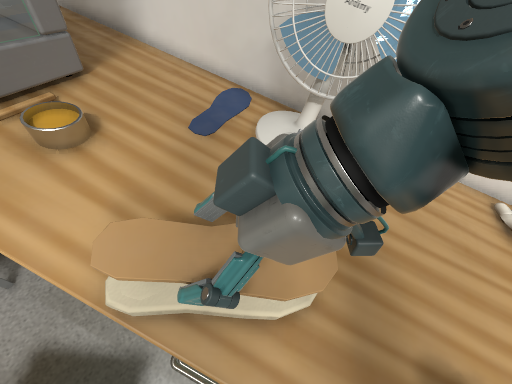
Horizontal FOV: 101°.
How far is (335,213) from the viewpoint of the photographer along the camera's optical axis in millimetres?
102

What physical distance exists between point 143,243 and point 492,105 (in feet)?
0.79

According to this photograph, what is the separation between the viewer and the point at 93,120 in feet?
1.34

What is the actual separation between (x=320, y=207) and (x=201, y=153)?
1.163 feet

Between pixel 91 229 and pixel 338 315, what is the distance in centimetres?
35.7

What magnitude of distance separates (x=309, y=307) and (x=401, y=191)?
25.6 centimetres

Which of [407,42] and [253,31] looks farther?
[253,31]

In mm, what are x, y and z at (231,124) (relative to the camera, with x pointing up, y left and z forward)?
(160, 58, 496)

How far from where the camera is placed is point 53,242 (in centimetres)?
26.6

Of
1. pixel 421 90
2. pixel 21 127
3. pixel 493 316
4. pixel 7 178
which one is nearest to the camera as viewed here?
pixel 421 90

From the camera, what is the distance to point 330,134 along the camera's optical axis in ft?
0.33

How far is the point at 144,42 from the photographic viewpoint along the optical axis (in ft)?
2.15

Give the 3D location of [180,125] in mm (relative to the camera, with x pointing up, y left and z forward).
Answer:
(144, 164, 454)

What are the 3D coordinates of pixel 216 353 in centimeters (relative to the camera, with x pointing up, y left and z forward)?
(-18.1, 4.4, 23.5)

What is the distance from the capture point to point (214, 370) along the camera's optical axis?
8.88 inches

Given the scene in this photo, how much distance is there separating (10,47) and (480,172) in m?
0.63

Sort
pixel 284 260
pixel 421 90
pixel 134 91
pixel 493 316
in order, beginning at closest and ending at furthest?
pixel 421 90, pixel 284 260, pixel 493 316, pixel 134 91

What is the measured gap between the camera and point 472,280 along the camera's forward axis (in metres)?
0.37

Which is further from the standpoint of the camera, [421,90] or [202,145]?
[202,145]

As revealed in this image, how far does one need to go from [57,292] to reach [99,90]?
97.9 centimetres

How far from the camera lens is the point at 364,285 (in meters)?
0.32

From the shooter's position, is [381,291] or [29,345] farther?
[29,345]

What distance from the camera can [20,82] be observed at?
1.285 ft
